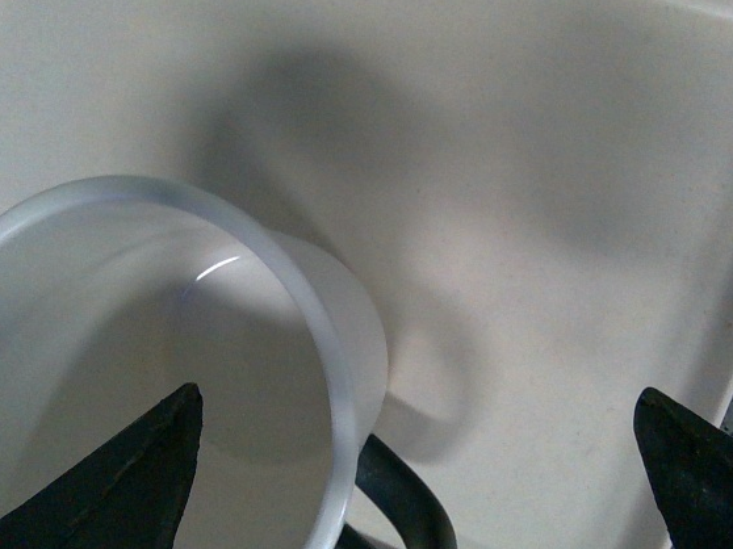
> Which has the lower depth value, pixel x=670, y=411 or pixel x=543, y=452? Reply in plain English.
Pixel x=670, y=411 is closer to the camera.
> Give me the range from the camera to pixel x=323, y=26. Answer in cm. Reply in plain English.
Close to 18.3 centimeters.
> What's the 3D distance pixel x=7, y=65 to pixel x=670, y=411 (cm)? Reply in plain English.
Straight line: 24.7 centimeters.
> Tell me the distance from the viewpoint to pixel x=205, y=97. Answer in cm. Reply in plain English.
18.9 centimeters or so.
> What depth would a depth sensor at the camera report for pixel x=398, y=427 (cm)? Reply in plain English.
17.0 centimeters.
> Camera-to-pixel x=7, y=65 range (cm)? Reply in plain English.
About 20.4 centimeters from the camera.
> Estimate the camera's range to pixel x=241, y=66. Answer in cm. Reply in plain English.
Estimated at 18.7 centimeters.
